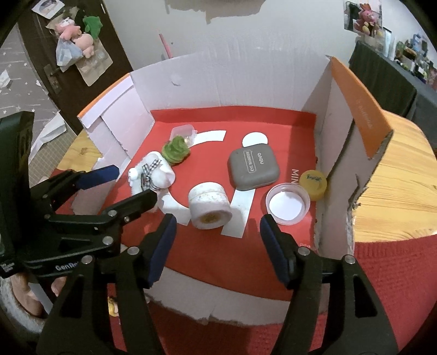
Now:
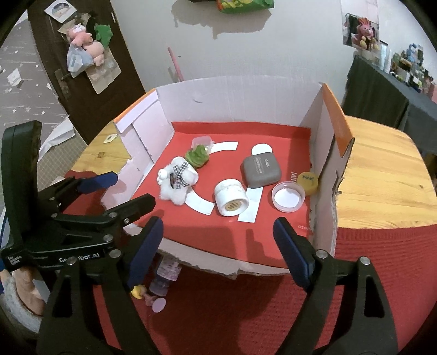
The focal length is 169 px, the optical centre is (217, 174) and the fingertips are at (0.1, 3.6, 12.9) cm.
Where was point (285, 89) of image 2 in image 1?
[283, 64]
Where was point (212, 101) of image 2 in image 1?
[193, 83]
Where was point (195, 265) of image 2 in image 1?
[159, 300]
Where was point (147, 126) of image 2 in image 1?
[120, 117]
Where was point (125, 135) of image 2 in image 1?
[93, 130]
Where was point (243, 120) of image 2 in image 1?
[232, 104]
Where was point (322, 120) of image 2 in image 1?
[332, 104]
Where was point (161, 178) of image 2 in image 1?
[131, 179]
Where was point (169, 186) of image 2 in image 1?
[140, 189]
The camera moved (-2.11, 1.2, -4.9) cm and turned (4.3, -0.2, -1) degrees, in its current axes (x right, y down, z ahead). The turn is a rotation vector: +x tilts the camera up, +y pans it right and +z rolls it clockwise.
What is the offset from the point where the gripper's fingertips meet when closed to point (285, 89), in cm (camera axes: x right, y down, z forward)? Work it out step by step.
Same point in image 1: (283, 64)
Lens distortion: too large to triangulate
Estimated depth ~ 20.1 cm
Right of the camera ~ 9.5 cm
Down from the camera ~ -11.9 cm
From the fingertips = (right, down, depth) - fingertips = (9.5, -11.9, 20.1) - (0.1, 3.6, 12.9) = (9.4, -15.5, 7.2) cm
Would the fingertips close on that exact spot? no
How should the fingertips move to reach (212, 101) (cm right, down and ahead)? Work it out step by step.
Same point in image 1: (193, 83)
Lens distortion: too large to triangulate
Estimated depth ~ 26.0 cm
Right of the camera ~ -0.8 cm
Down from the camera ~ -12.0 cm
From the fingertips = (right, down, depth) - fingertips = (-0.8, -12.0, 26.0) - (0.1, 3.6, 12.9) = (-0.9, -15.6, 13.1) cm
Would the fingertips close on that exact spot? no
